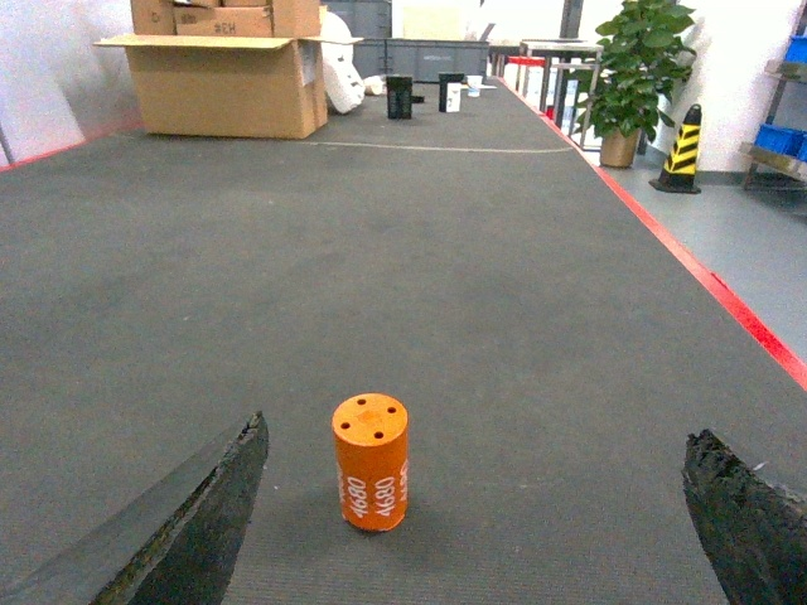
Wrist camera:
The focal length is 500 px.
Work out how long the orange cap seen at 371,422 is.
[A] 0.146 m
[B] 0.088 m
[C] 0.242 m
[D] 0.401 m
[B]
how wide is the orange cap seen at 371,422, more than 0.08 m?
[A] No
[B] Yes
[A]
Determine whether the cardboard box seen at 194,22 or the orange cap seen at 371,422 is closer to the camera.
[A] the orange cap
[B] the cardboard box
[A]
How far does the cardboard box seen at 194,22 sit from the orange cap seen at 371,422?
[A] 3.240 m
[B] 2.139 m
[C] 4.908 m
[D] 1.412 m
[D]
